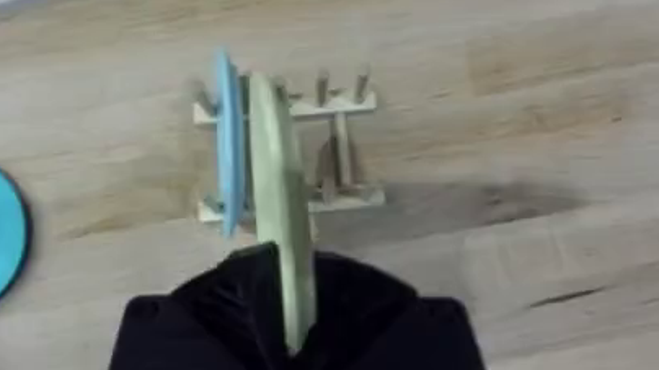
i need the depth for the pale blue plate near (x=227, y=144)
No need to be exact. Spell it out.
three hundred nine millimetres
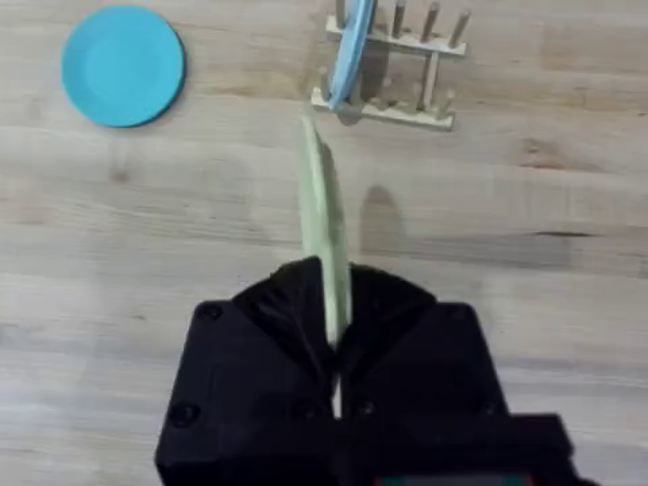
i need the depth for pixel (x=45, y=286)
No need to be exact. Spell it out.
four hundred fifty-seven millimetres
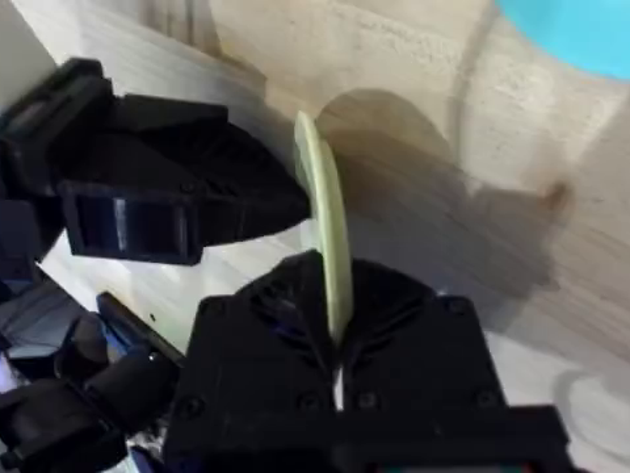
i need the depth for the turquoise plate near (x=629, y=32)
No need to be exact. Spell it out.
one hundred thirty-one millimetres
